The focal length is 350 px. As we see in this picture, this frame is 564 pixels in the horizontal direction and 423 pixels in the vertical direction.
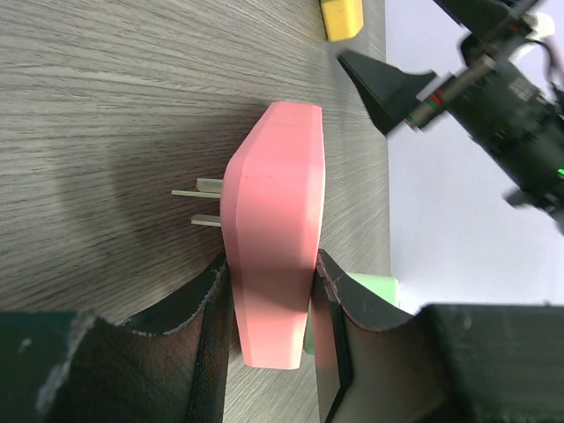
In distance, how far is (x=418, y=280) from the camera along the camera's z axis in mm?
625

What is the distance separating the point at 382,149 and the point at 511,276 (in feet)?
0.971

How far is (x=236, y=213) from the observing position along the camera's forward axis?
105 millimetres

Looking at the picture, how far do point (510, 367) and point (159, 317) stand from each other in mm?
68

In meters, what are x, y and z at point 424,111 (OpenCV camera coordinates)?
(0.118, -0.085, 0.286)

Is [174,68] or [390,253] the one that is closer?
[174,68]

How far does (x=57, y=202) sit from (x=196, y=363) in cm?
7.1

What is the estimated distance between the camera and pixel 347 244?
1.225 ft

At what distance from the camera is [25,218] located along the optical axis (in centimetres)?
9.8

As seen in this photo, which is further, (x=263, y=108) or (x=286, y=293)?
(x=263, y=108)

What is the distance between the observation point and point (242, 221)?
10.6 centimetres

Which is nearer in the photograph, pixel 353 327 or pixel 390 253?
pixel 353 327

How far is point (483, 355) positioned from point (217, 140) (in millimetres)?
159

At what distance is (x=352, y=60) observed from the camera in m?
0.305

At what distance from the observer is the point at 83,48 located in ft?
0.368

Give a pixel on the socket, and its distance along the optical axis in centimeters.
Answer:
(275,212), 10.3 centimeters

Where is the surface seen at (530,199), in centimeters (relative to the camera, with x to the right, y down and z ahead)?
(21.0, -1.2, 28.9)

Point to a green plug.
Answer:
(374, 285)

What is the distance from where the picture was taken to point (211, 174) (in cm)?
17.1
